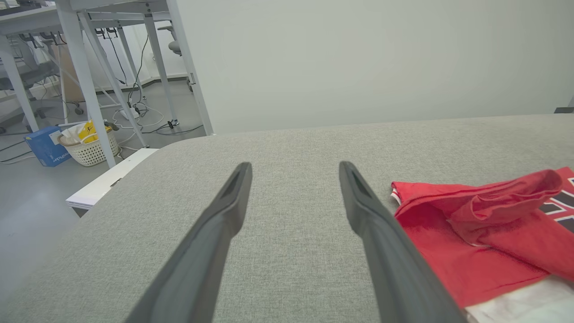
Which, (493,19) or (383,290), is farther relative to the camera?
(493,19)

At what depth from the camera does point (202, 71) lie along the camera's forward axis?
2.261 ft

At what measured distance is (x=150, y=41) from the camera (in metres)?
1.31

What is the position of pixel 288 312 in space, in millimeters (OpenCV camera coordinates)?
(1, 138, 186)

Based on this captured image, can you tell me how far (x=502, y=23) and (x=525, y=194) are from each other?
2.104 ft

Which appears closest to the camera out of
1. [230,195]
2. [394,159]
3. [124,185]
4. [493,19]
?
[230,195]

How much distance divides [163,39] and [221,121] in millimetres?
2535

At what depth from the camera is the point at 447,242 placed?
200 mm

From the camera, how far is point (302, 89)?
69.0 cm

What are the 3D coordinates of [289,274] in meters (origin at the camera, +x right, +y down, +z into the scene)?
(0.002, 0.118, 0.211)

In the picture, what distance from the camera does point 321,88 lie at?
2.240 ft

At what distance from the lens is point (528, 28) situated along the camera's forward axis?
547 mm

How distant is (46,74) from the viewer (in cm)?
195.6

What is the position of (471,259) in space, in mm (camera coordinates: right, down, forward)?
(161, 93, 184)

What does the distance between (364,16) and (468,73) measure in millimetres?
350

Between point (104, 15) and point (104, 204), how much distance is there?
131.4 cm

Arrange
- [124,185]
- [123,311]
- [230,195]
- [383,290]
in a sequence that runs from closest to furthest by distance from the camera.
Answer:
[383,290] < [230,195] < [123,311] < [124,185]

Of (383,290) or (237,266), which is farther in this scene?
(237,266)

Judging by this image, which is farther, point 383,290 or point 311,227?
point 311,227

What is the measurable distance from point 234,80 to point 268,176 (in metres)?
0.47

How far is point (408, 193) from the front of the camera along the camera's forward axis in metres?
0.25

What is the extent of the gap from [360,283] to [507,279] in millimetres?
117

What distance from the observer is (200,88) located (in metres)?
0.72
